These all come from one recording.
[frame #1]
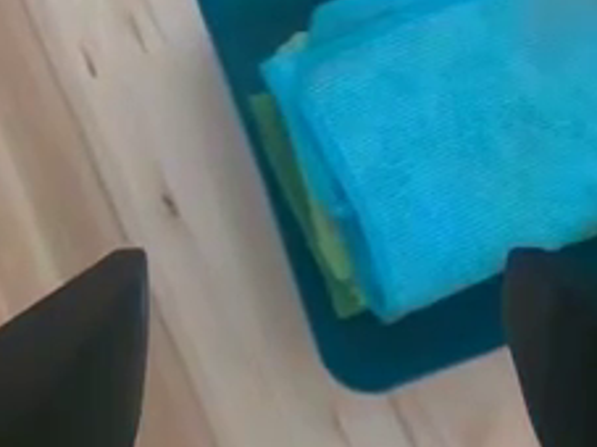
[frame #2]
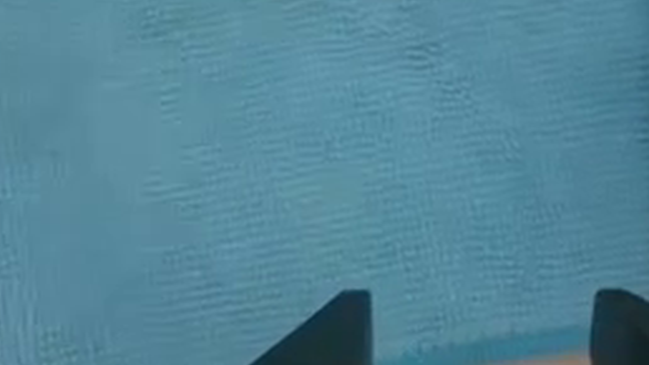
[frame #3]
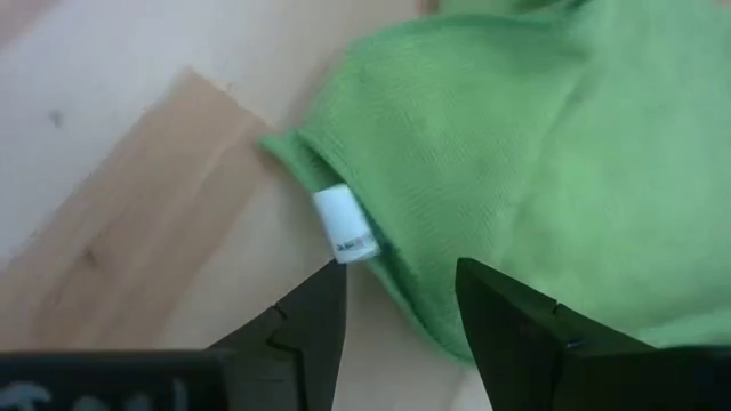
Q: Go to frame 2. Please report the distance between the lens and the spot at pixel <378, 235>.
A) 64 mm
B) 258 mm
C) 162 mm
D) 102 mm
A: C) 162 mm
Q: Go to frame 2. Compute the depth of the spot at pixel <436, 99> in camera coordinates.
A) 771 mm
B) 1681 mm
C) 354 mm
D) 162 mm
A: D) 162 mm
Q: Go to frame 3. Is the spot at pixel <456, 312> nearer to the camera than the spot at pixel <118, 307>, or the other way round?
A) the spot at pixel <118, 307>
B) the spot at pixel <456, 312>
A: A) the spot at pixel <118, 307>
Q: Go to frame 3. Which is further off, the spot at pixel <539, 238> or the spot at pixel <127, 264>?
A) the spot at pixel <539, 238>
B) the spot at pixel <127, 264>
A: A) the spot at pixel <539, 238>
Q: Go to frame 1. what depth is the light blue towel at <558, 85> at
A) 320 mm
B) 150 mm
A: A) 320 mm
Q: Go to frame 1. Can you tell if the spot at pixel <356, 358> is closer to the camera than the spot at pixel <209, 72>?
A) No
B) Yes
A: B) Yes
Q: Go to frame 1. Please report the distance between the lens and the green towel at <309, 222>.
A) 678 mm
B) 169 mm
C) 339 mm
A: C) 339 mm
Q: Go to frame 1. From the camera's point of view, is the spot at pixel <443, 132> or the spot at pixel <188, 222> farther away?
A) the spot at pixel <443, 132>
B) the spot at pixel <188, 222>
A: B) the spot at pixel <188, 222>
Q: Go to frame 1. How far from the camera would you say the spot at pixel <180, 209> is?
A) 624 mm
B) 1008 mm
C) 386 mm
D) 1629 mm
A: C) 386 mm
